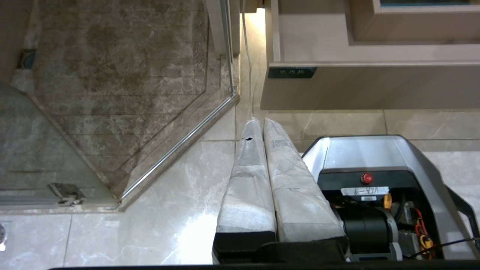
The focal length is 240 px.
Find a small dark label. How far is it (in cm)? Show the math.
Pixel: (292, 72)
Endpoints: (268, 72), (314, 72)
Apparent size = 314 - 268 = 46 px
True size: about 9.7 cm
Depth = focal length * true size / apparent size = 240 * 9.7 / 46 = 50.6 cm
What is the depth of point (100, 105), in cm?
94.4
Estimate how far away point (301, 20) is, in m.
0.746
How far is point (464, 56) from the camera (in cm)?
71.1
